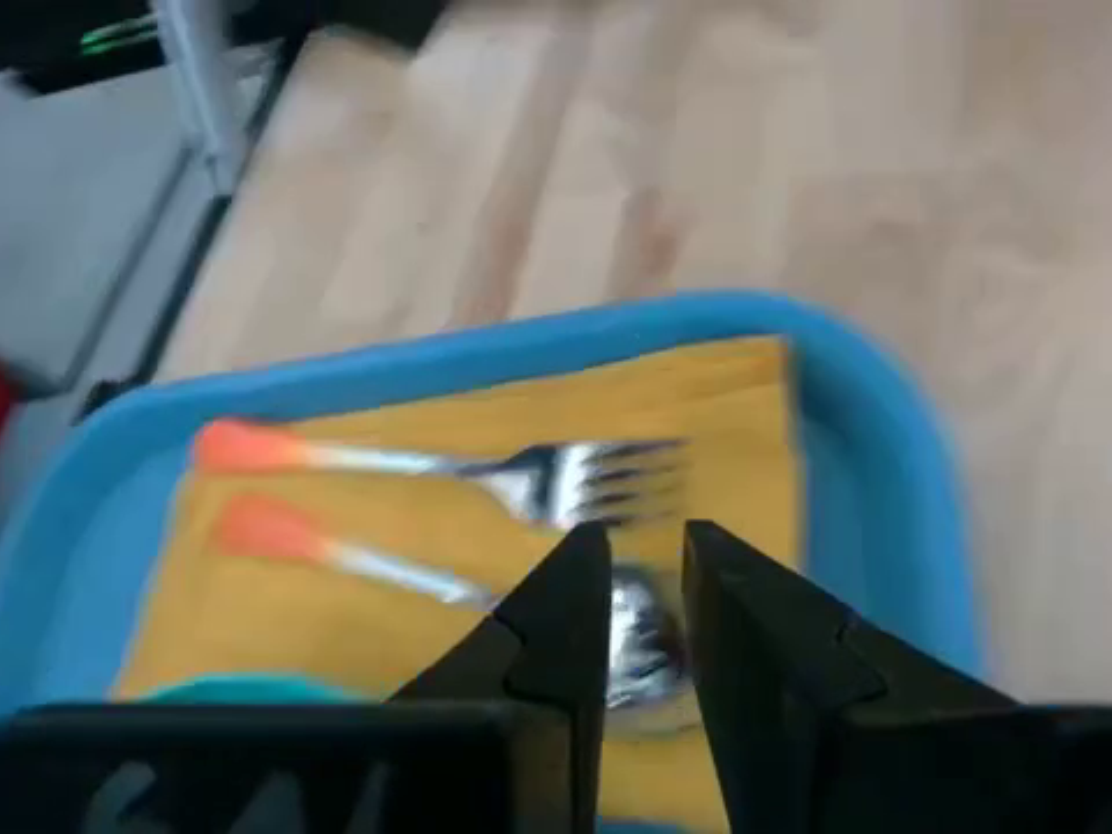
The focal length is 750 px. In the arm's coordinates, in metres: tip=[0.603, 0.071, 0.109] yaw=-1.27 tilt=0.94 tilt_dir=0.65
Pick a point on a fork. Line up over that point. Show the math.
Fork: pixel (520, 476)
Spot straight below the gripper: (773, 663)
Error right in the picture ≈ -0.065 m
Error up in the picture ≈ 0.057 m
Picture right, in the arm's axes = (cos(yaw), sin(yaw)) = (cos(-1.27), sin(-1.27)) = (0.296, -0.955)
Picture up, in the arm's axes = (-sin(yaw), cos(yaw)) = (0.955, 0.296)
Move = error right * picture right + error up * picture up = -0.065 * (0.296, -0.955) + 0.057 * (0.955, 0.296) = (0.035, 0.079) m
Goal = tip + move = (0.603, 0.071) + (0.035, 0.079) = (0.638, 0.150) m
Length of the move = sqrt(0.035^2 + 0.079^2) = 0.086 m
Lined up before moving (within 0.02 m)? 0.086 >= 0.02, so no
